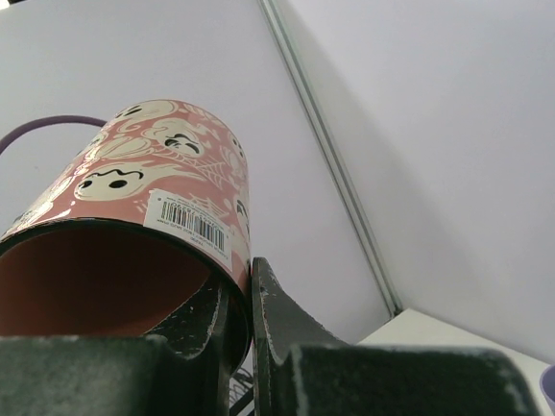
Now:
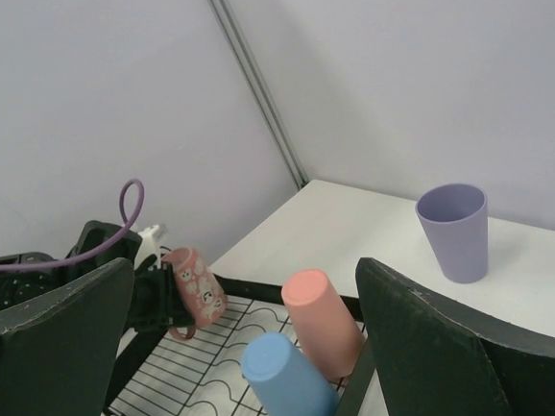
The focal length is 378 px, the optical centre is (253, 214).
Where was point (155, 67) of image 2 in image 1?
[256, 187]
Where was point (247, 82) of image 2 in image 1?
[343, 203]
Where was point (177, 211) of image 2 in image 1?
hidden
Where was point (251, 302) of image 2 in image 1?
out of view
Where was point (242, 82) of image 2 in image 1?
[338, 203]
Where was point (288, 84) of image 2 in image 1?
[386, 210]
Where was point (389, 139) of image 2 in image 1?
[500, 284]
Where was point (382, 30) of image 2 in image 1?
[493, 174]
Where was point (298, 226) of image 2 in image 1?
hidden
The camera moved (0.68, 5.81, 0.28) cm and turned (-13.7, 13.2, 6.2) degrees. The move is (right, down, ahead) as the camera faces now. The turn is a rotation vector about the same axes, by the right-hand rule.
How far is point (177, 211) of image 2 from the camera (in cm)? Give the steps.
Same point in image 1: hidden, so can't triangulate
Estimated depth ≈ 86.9 cm
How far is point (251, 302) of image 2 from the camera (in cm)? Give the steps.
Same point in image 1: out of view, so can't triangulate
Estimated depth ≈ 67.9 cm
